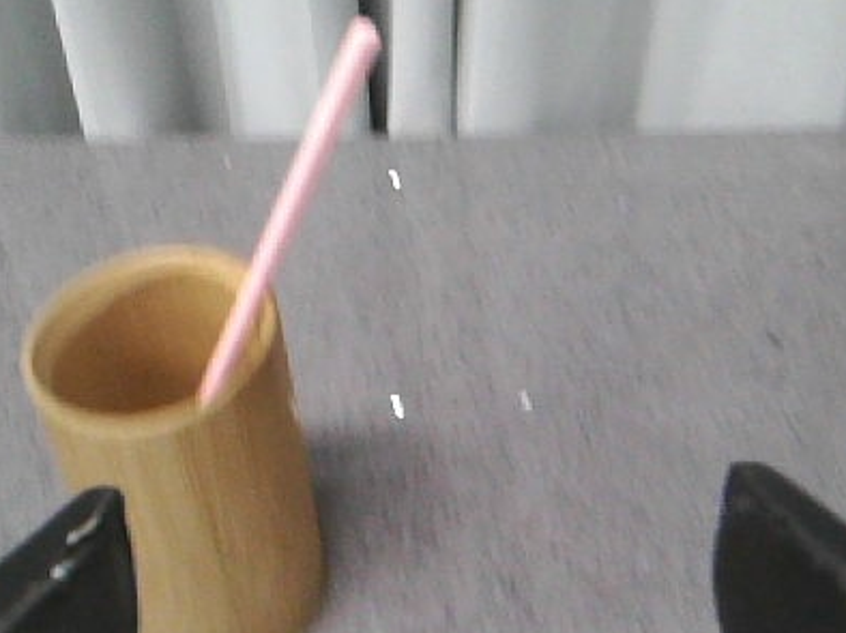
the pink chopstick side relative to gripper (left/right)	left
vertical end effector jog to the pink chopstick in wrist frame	up: 2 cm
